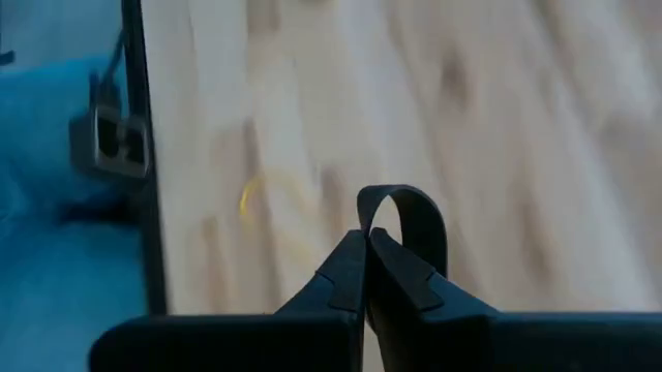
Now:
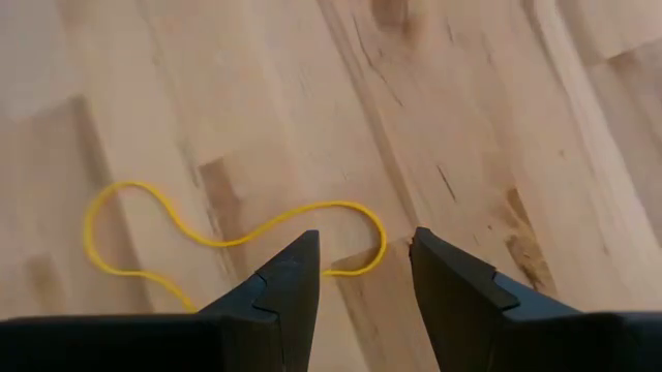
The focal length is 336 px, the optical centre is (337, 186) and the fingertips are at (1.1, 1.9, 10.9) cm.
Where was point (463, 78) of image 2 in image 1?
[499, 126]
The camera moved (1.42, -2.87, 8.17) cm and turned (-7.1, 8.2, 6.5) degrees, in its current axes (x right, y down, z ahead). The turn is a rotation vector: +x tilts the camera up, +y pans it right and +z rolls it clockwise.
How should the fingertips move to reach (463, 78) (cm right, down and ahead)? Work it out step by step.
Match in image 1: (499, 126)
Lens distortion: small
Without the rotation = (499, 126) rotated by (7.1, -8.2, -6.5) degrees = (438, 71)
Disparity in x = 438 - 463 = -25 px
Pixels from centre = 438 - 337 = 101 px
Depth = (focal length * move right - pixels from centre * move ahead) / disparity = (336 * 1.42 - 101 * 8.17) / (-25) = (477.12 - 825.17) / (-25) = -348.05 / (-25) = 13.9 cm
Right of the camera = (x - centre x) * depth / focal length = (463 - 337) * 13.9 / 336 = 5.2 cm
Down from the camera = (y - centre y) * depth / focal length = (78 - 186) * 13.9 / 336 = -4.5 cm
From the fingertips = (right, down, depth) - fingertips = (5.2, -4.5, 13.9) - (1.1, 1.9, 10.9) = (4.1, -6.4, 3.0) cm
Would closing now pinch that exact spot? no
